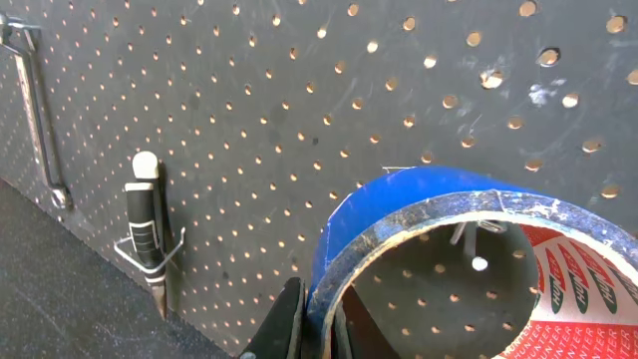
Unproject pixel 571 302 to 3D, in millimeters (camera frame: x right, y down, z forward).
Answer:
(81, 38, 103)

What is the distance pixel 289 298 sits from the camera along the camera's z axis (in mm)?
83

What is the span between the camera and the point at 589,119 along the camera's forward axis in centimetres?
11.8

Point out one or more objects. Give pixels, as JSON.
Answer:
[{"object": "roll", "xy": [419, 199]}, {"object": "metal hook", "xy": [489, 226]}]

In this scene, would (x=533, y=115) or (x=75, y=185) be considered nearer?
(x=533, y=115)

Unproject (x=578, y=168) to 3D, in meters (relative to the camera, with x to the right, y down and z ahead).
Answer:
(0.101, -0.006, 0.125)

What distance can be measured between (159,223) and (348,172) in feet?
0.557

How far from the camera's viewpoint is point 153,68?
0.721 feet

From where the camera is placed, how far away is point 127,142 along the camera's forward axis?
0.874ft

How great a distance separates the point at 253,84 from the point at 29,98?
26.0 cm

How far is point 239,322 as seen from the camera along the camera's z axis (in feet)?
0.924

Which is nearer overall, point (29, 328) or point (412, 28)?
point (412, 28)

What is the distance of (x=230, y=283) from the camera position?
26.7 cm

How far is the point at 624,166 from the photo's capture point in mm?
118

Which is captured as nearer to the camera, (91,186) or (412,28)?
(412,28)

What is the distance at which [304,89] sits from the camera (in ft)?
0.560

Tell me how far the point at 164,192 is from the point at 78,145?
0.120 m

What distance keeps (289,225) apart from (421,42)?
5.11 inches
